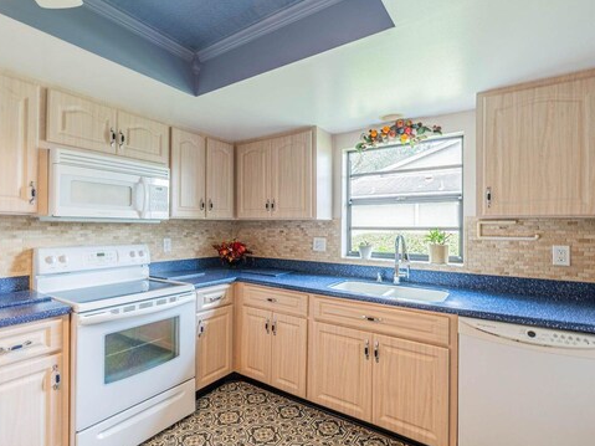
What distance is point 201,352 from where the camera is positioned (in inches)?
98.6

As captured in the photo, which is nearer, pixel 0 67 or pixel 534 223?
pixel 0 67

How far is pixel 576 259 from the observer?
2.10 metres

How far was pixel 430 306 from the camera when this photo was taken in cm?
194

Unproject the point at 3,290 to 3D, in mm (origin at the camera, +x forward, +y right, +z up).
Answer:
(1931, -1731, -393)

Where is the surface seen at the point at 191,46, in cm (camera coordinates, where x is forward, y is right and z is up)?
(205, -64, 107)

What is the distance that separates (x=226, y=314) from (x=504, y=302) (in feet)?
6.21

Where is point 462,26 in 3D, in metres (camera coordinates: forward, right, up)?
(1.44, 0.67, 0.80)

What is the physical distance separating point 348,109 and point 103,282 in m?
2.10

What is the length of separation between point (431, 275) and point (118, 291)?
2.13 m

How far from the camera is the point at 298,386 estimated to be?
2.47 m

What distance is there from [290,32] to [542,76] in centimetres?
136

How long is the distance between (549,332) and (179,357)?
2.07m

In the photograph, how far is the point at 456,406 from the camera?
1.89 metres

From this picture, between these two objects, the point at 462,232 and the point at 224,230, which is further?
the point at 224,230

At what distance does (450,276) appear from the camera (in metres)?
2.48

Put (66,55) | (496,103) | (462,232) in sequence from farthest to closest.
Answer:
(462,232)
(496,103)
(66,55)

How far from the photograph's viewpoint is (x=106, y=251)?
2387 mm

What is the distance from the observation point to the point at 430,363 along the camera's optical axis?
1954 millimetres

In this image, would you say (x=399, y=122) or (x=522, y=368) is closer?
(x=522, y=368)

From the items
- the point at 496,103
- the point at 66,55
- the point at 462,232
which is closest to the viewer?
the point at 66,55

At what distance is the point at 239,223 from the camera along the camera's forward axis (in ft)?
11.9

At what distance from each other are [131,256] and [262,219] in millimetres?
1143
